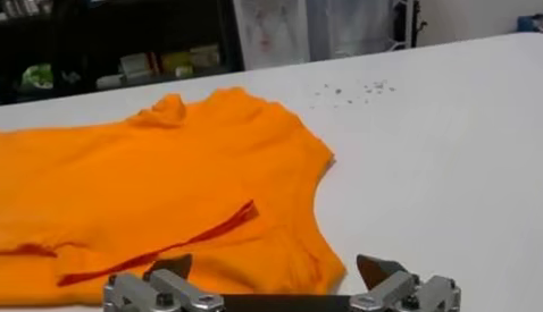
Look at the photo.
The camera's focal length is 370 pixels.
Compared with the spot at (429, 159), is the spot at (46, 178) closer to the camera?
a) Yes
b) No
Answer:
b)
does the spot at (486, 296) exceed 4in in distance from the camera
a) Yes
b) No
Answer:
a)
For this image, determine the depth of the spot at (140, 218).
a) 18in
b) 26in
c) 13in
Answer:
c)
Which is closer to the camera if you compare the spot at (144, 256) and the spot at (233, 17)?
a) the spot at (144, 256)
b) the spot at (233, 17)
Answer:
a)
How far is the spot at (46, 178) to the spot at (391, 101)?
a) 17in
b) 31in
c) 59in
d) 9in
Answer:
a)
